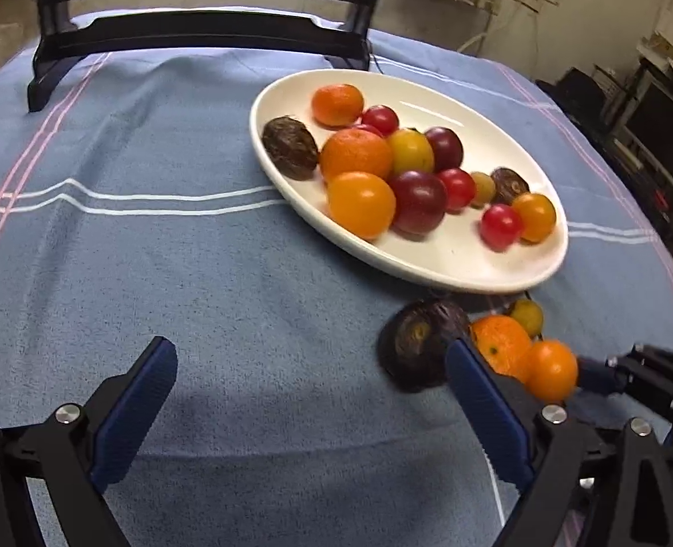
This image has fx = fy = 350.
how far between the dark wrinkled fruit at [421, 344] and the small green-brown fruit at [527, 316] 8.1 centimetres
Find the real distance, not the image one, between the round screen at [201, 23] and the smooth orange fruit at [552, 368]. 40.9 centimetres
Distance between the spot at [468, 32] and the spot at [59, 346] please 128.5 centimetres
